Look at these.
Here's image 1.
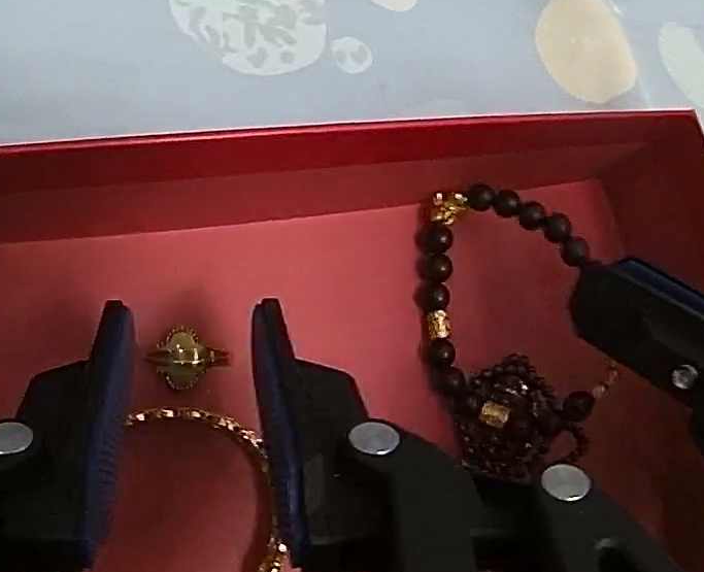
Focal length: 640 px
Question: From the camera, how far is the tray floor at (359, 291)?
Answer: 17.1 centimetres

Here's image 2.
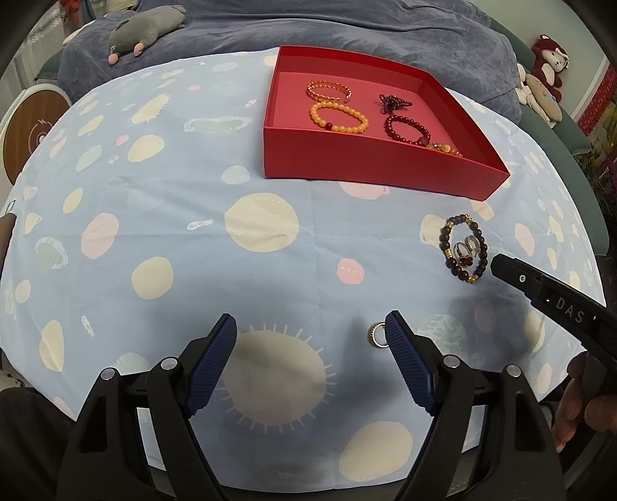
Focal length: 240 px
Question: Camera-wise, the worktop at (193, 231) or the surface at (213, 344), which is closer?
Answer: the surface at (213, 344)

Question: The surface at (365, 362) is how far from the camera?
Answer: 13.4 centimetres

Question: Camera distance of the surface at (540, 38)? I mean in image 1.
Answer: 22.9 centimetres

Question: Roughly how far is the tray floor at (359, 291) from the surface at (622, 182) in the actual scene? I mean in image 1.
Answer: 10.8 centimetres

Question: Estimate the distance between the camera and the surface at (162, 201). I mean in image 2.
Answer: 16.6 centimetres

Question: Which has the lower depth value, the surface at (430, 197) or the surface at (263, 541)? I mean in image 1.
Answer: the surface at (263, 541)

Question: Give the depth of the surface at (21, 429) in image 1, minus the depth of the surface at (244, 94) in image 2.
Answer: -16.9 centimetres

